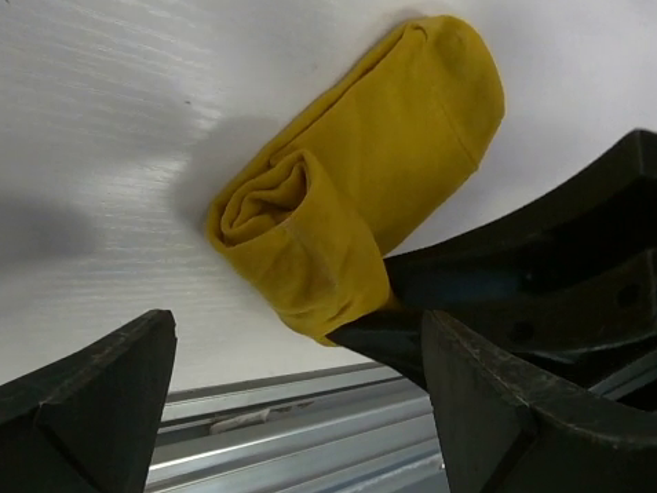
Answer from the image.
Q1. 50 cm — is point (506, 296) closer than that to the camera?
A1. Yes.

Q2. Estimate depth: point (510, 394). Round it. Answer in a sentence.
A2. Along the camera's viewing axis, point (510, 394) is 9 cm out.

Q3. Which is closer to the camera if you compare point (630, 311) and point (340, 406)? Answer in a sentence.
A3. Of point (630, 311) and point (340, 406), the lower depth value goes to point (630, 311).

